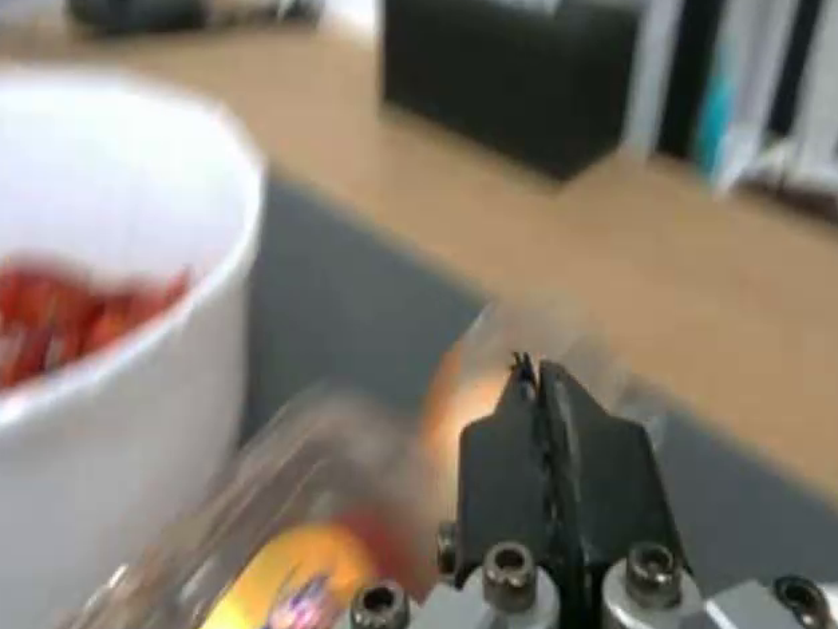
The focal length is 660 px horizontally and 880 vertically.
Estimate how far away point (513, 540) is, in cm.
10.2
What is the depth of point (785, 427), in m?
0.35
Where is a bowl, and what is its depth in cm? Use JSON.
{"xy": [27, 367], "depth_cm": 28.6}
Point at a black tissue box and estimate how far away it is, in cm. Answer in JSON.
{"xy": [497, 66], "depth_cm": 55.0}
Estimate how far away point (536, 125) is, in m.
0.55
